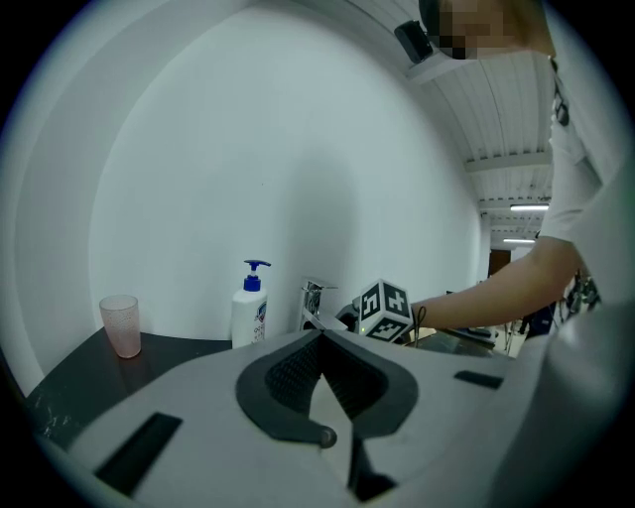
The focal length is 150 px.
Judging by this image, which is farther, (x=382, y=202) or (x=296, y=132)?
(x=382, y=202)

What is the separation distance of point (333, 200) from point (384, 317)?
345 millimetres

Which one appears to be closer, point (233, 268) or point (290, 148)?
point (233, 268)

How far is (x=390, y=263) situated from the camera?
573 millimetres

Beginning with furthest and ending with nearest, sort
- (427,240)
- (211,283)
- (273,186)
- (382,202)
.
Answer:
1. (427,240)
2. (382,202)
3. (273,186)
4. (211,283)

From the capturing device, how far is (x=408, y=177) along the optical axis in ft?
2.046

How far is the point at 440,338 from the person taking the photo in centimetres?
40.9

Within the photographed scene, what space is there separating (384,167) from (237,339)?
2.367 feet

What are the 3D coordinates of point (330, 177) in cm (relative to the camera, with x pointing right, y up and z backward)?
(3.7, 22.9, -41.7)

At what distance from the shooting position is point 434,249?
0.794 metres

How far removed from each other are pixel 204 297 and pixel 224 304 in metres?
0.048

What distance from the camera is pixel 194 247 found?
26.9cm

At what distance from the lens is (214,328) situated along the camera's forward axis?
0.970 feet

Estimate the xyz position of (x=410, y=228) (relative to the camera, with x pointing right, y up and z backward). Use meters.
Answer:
(0.434, 0.120, -0.639)

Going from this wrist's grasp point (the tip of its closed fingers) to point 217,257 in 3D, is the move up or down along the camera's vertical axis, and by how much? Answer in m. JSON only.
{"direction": "up", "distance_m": 0.046}

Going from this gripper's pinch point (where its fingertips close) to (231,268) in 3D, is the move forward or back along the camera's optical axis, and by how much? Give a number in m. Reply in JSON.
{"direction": "forward", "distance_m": 0.201}

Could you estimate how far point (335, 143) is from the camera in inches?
16.47

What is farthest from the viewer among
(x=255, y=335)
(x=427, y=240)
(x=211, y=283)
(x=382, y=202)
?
(x=427, y=240)

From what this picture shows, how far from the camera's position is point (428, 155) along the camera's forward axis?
765 millimetres

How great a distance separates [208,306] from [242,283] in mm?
97

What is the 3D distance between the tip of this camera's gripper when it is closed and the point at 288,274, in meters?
0.281

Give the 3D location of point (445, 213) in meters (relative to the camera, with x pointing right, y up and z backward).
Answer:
(0.962, 0.303, -0.910)

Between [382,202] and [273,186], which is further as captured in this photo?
[382,202]

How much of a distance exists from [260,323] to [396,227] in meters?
0.594

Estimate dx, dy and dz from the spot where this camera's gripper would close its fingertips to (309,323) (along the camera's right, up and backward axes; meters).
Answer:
(-0.028, -0.100, -0.199)

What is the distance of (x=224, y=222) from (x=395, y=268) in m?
0.625

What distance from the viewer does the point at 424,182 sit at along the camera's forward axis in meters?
0.714
